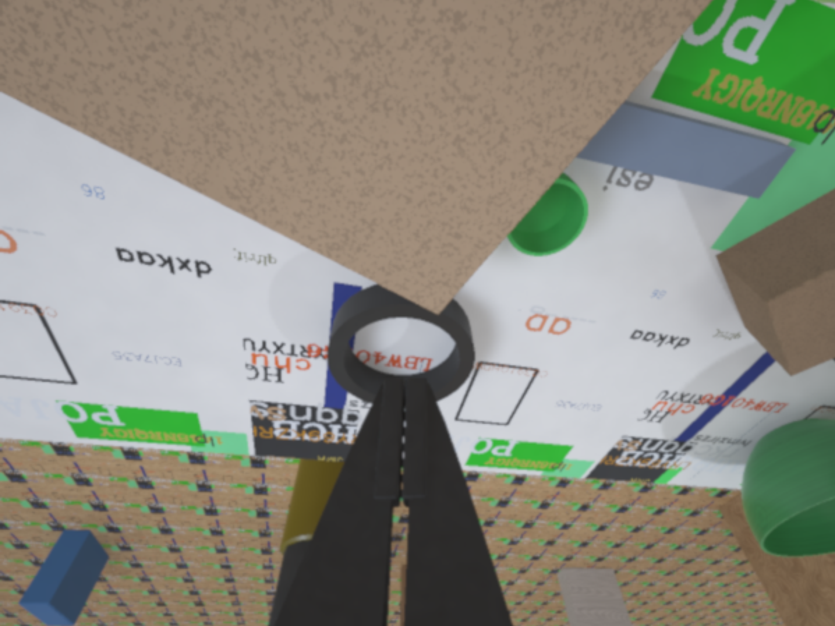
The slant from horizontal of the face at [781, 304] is 1°.
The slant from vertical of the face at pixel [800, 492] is 4°.
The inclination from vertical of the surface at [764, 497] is 10°.
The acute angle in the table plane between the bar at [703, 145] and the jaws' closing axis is 13°.
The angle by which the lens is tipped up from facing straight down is 39°.
